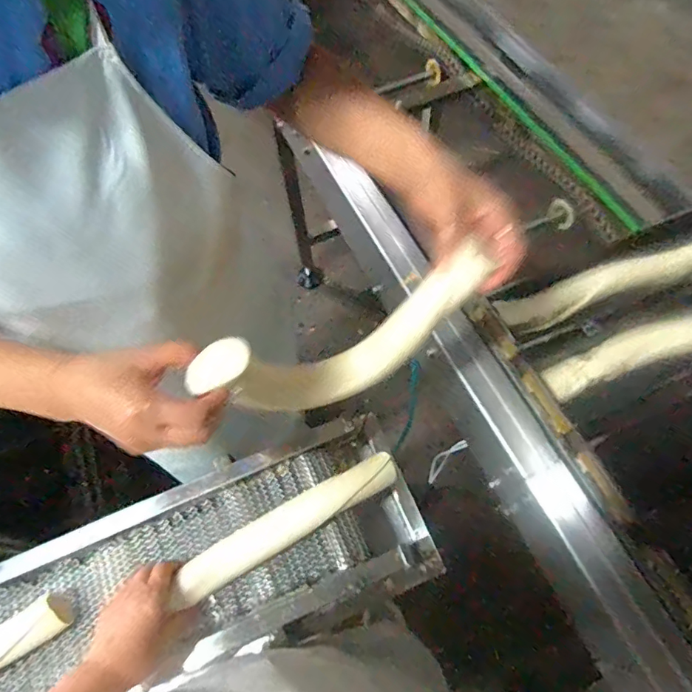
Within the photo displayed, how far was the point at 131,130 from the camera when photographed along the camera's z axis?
1.316 ft

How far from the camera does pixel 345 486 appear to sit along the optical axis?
61.8 centimetres

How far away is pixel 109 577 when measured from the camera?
60.7 cm

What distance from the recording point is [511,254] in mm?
430

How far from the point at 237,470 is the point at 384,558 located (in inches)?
9.05

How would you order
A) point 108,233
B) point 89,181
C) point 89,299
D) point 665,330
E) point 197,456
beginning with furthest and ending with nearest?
point 197,456 > point 665,330 > point 89,299 > point 108,233 > point 89,181

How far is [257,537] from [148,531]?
0.521ft

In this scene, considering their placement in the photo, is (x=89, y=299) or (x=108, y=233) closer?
(x=108, y=233)

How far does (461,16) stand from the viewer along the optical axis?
1398 mm

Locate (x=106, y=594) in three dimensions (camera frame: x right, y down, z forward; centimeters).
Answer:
(-30.7, 31.8, 60.2)

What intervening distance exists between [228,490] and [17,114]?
1.597 ft

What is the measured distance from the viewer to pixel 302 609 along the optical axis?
23.38 inches

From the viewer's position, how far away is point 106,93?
37.5 centimetres

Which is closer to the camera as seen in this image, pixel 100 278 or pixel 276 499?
pixel 100 278

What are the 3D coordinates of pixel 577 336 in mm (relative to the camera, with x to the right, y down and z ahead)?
(290, -11, 599)

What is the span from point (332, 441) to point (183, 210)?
36.3 centimetres

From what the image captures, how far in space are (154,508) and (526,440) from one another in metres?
0.50

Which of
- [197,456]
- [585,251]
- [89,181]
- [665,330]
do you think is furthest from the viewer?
[585,251]

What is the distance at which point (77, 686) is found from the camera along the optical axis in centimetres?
46.0

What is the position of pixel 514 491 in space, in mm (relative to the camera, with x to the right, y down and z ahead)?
(242, 209, 682)

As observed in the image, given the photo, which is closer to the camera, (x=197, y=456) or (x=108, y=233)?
(x=108, y=233)

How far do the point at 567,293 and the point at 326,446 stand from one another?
39.3 cm

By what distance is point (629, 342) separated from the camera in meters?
0.60
